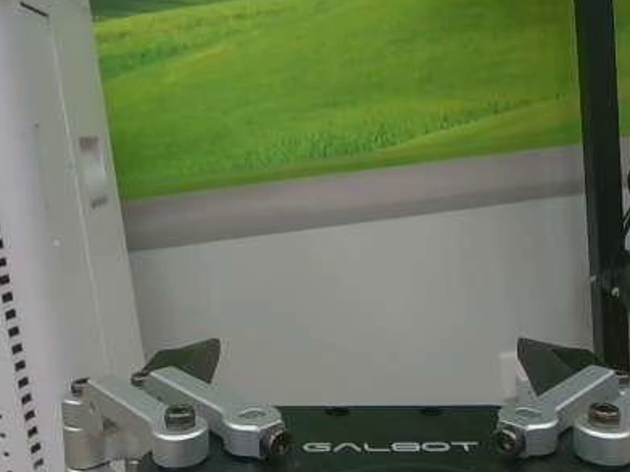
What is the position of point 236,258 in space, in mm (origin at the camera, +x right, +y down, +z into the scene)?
(-130, 36, 1057)

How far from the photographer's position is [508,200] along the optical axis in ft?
3.46

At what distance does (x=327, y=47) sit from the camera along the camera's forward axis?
1.00m

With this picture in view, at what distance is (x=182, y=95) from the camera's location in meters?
1.01

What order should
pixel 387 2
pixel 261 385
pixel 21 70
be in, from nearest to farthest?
pixel 21 70 < pixel 387 2 < pixel 261 385

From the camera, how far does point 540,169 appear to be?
1047mm

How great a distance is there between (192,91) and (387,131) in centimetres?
31.8

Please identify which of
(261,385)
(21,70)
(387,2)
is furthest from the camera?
(261,385)

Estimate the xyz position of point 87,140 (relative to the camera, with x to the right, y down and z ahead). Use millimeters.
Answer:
(-240, -101, 675)

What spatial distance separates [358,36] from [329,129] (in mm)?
155

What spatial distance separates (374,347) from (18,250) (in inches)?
27.35

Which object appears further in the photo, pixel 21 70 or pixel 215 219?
pixel 215 219

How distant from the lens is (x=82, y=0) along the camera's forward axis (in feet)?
2.33

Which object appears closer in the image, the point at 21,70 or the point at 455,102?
the point at 21,70

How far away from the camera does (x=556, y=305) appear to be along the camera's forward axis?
109.1 cm

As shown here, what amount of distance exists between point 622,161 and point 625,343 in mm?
304

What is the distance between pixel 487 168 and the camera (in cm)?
104.3

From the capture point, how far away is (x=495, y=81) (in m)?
1.02

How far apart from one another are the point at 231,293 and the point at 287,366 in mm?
158

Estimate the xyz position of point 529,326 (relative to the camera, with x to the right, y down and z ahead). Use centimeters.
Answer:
(36.9, 15.5, 109.3)

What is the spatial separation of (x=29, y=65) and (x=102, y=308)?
0.25 meters

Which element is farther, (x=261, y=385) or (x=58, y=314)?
(x=261, y=385)

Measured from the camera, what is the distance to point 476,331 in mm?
1095
